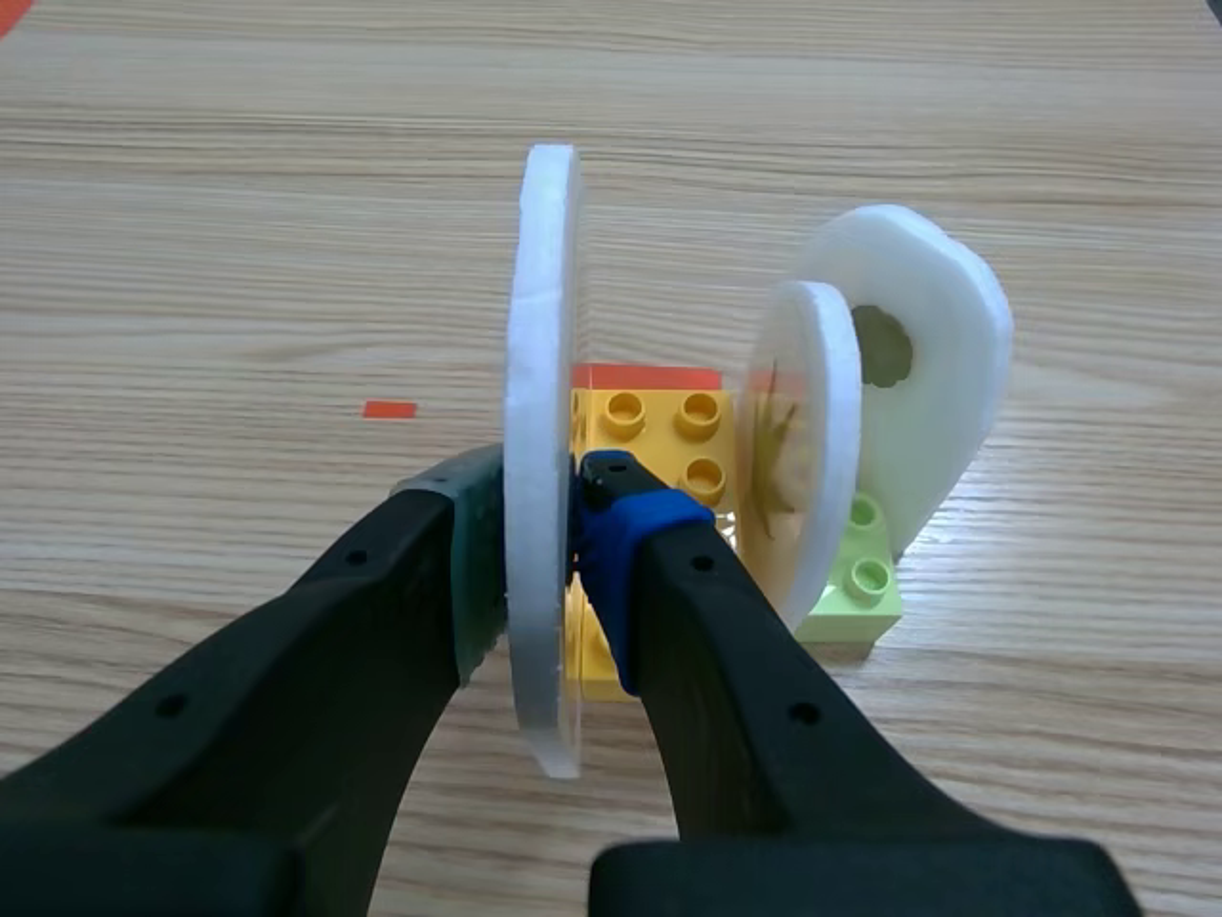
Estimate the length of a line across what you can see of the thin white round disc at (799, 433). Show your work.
True size ≈ 6.4 cm
Opposite edges: (799, 283), (799, 623)
Apparent size = 623 - 283 = 340 px
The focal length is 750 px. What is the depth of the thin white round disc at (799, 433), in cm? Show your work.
Distance from the camera = focal length × true size / apparent size = 750 × 6.4 / 340 = 14.1 cm
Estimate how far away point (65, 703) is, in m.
0.18
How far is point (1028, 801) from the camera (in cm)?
16.8
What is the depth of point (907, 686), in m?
0.18
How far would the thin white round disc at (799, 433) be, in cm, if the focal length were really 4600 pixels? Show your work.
Distance from the camera = focal length × true size / apparent size = 4600 × 6.4 / 340 = 86.6 cm
